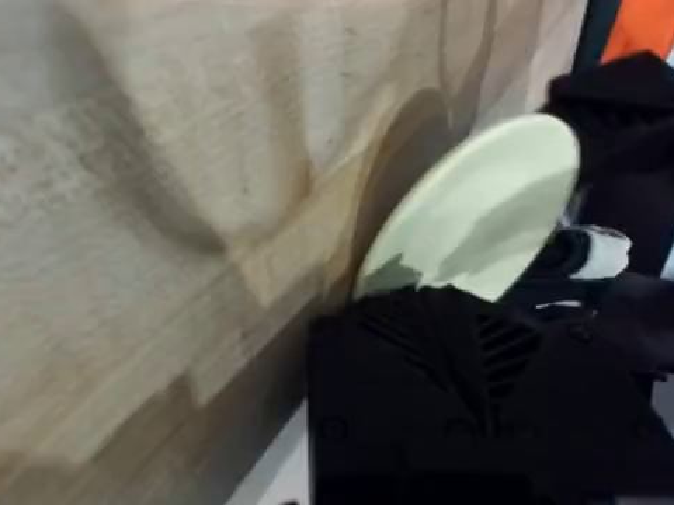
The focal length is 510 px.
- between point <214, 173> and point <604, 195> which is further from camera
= point <604, 195>
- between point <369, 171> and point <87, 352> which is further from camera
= point <369, 171>
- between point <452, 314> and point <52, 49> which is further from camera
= point <452, 314>
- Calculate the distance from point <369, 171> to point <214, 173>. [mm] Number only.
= 79
